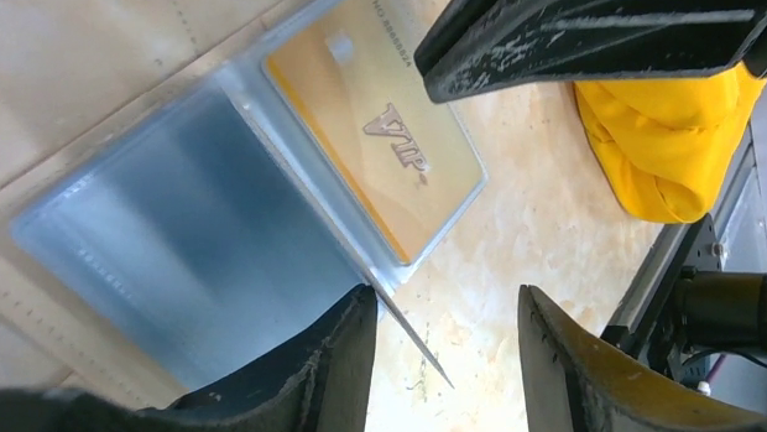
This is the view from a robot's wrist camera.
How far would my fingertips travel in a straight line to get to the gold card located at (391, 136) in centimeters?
approximately 6.6 centimeters

